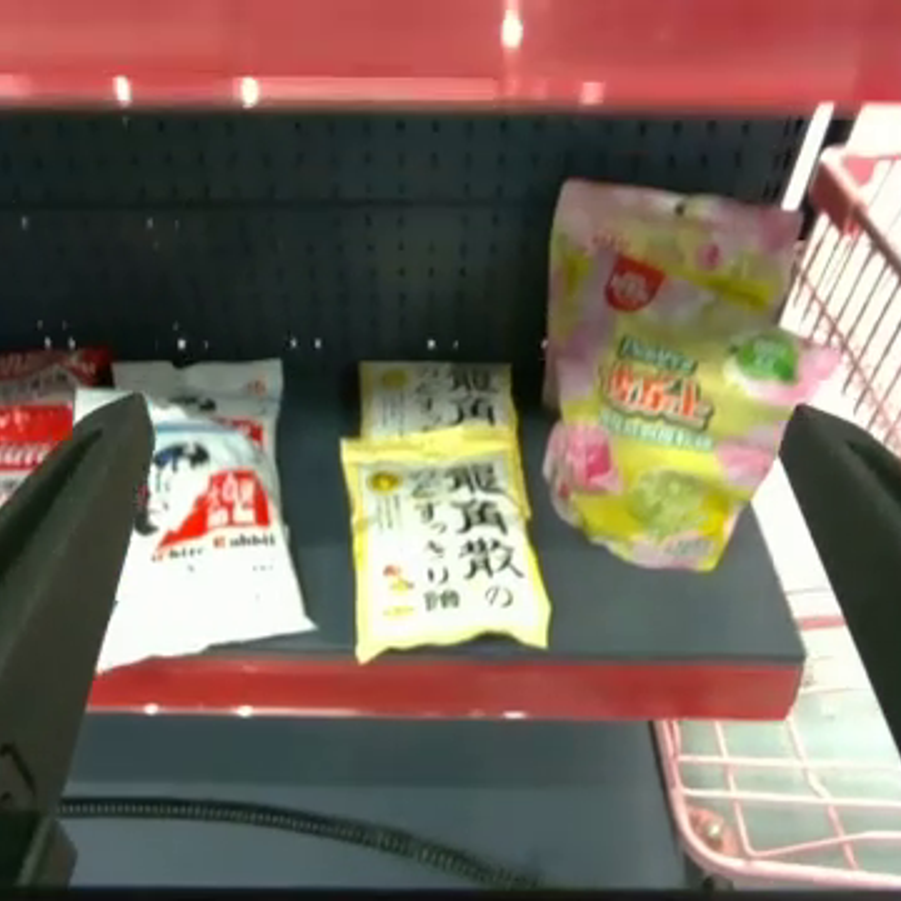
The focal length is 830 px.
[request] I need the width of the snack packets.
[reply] About 10.1 centimetres.
